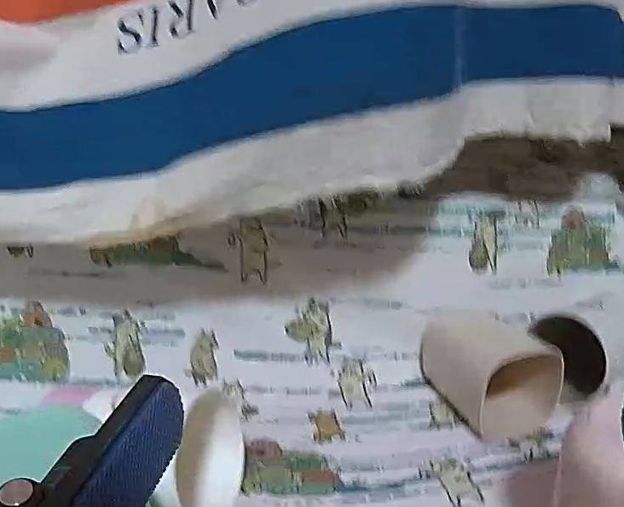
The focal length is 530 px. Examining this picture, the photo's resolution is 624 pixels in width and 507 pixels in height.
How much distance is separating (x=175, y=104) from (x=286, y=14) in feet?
0.313

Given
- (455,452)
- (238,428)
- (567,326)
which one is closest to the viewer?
(238,428)

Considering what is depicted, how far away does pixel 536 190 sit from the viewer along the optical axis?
1.617ft

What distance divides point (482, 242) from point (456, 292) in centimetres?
5.0

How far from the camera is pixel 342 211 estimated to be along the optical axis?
42.0cm

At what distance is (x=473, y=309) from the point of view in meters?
0.431

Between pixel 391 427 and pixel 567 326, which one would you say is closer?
pixel 391 427

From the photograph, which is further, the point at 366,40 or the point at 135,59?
the point at 135,59

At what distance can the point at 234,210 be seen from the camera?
1.062 ft

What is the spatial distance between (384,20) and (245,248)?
0.683 feet

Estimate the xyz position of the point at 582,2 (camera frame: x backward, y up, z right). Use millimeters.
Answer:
(-338, 198, 207)

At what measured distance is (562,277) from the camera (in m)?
0.449

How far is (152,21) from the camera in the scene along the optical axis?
35.0cm

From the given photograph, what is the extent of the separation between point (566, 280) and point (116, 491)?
1.498 feet

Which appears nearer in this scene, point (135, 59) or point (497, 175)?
point (135, 59)

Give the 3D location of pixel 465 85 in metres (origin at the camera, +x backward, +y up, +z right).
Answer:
(-0.379, 0.131, 0.117)

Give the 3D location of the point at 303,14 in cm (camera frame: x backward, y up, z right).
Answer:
(-29.5, 14.4, -0.9)

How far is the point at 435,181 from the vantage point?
1.640 ft

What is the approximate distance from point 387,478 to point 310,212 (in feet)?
0.693

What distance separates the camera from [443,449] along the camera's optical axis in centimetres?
33.7

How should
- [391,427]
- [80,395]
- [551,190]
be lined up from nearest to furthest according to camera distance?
1. [80,395]
2. [391,427]
3. [551,190]

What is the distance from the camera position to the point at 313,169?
12.36 inches

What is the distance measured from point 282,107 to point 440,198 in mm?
192
